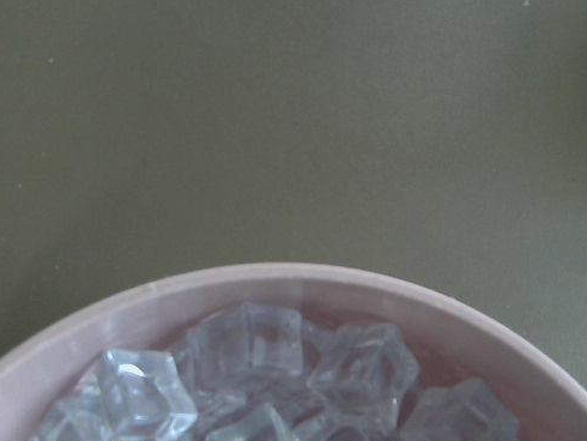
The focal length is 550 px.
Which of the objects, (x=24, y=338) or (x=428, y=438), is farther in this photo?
(x=24, y=338)

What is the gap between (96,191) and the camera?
229 mm

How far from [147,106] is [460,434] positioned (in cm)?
17.3

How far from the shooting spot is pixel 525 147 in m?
0.240

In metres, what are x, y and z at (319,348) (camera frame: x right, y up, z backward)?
(0.008, -0.038, -0.163)

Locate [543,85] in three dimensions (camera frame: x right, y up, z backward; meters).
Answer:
(0.112, 0.060, -0.245)

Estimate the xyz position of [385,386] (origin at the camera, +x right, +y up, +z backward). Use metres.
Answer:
(0.026, -0.048, -0.158)

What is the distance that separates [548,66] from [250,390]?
192 millimetres

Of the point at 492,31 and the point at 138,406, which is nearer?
the point at 138,406

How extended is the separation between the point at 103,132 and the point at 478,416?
0.178 m

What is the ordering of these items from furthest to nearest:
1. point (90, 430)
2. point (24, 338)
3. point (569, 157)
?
point (569, 157) → point (24, 338) → point (90, 430)

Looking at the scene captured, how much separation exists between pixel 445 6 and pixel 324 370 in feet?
0.575

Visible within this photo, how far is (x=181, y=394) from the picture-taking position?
0.521 ft

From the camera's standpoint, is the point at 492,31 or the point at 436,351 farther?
the point at 492,31

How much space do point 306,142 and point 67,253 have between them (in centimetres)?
10.7

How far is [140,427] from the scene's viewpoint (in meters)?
0.154

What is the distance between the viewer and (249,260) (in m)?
0.227

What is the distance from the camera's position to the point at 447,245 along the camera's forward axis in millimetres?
232

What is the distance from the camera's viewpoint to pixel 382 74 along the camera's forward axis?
0.242 m

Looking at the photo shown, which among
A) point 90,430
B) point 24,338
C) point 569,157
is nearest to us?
point 90,430

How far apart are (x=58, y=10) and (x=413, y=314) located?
199 millimetres

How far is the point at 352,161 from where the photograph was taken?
0.236 metres

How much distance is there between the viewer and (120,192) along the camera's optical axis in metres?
0.229
